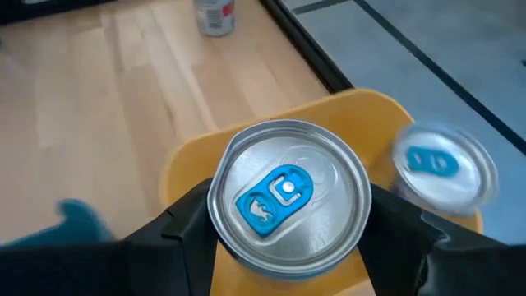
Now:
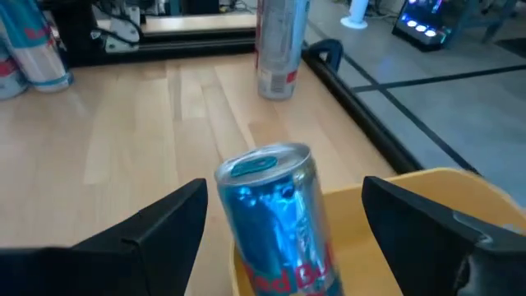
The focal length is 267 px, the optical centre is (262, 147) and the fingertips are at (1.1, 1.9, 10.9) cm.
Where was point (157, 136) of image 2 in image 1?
[102, 92]
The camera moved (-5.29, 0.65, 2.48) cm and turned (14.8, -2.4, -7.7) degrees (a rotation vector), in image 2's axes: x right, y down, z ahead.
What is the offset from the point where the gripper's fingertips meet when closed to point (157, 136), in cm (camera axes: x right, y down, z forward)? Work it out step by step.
Match in image 1: (102, 92)
Lens distortion: small
With the camera's turn undone = (102, 92) rotated by (-14.8, 2.4, 7.7) degrees = (125, 143)
Parallax in x = 125 − 157 = -32 px
Pixels from centre = 125 − 262 = -137 px
Depth = (focal length × move right − pixels from centre × move ahead) ÷ parallax = (267 × (-5.29) − (-137) × 2.48) ÷ (-32) = (-1412.43 − (-339.76)) ÷ (-32) = -1072.67 ÷ (-32) = 33.5 cm
Right of the camera = (x − centre x) × depth ÷ focal length = (157 − 262) × 33.5 ÷ 267 = -13.2 cm
Down from the camera = (y − centre y) × depth ÷ focal length = (136 − 147) × 33.5 ÷ 267 = -1.4 cm
Offset = (right, down, depth) − fingertips = (-13.2, -1.4, 33.5) − (1.1, 1.9, 10.9) = (-14.3, -3.3, 22.6) cm
Would closing now pinch that exact spot? no
